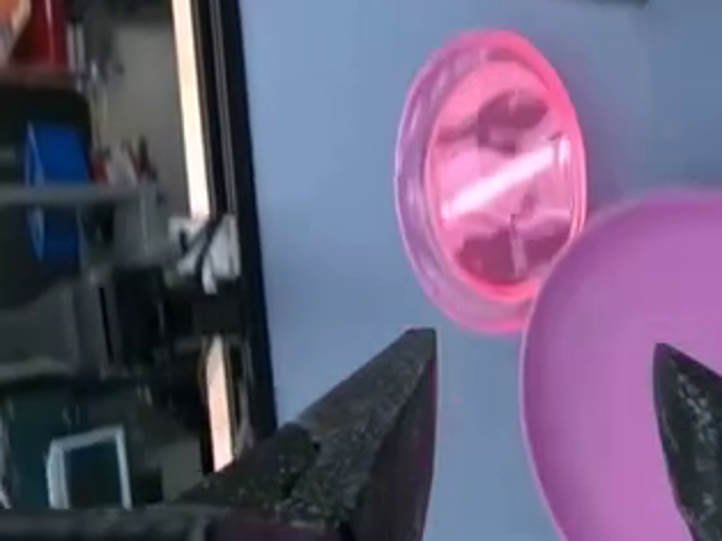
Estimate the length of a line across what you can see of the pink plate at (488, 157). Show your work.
True size ≈ 16.0 cm
Opposite edges: (490, 31), (490, 330)
Size in the image = 330 - 31 = 299 px
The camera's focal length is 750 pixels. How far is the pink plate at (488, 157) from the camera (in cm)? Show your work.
Depth = focal length × true size / size in the image = 750 × 16.0 / 299 = 40.1 cm
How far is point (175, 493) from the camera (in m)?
2.764
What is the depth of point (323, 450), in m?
0.069
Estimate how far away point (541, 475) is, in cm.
35.8
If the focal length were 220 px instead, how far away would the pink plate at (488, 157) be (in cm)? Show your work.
Depth = focal length × true size / size in the image = 220 × 16.0 / 299 = 11.8 cm
